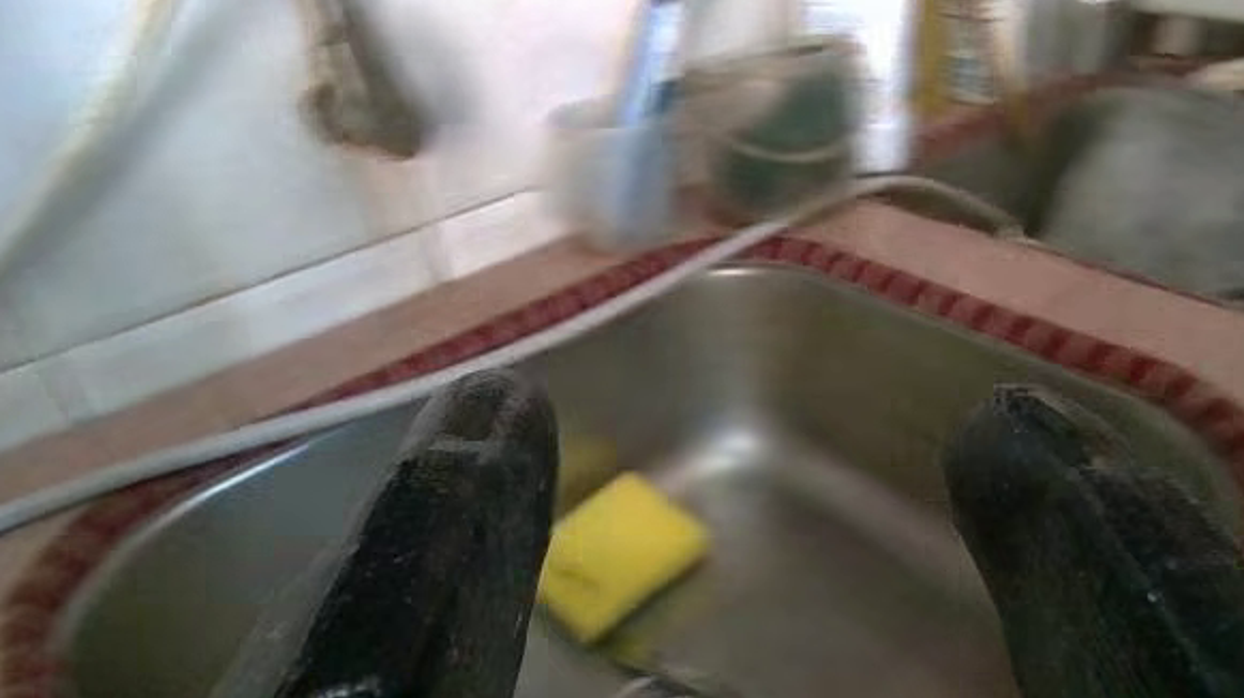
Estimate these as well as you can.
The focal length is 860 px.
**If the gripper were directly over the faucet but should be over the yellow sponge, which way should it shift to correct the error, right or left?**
right

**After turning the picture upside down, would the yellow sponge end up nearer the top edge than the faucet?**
yes

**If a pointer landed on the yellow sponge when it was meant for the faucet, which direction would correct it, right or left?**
left

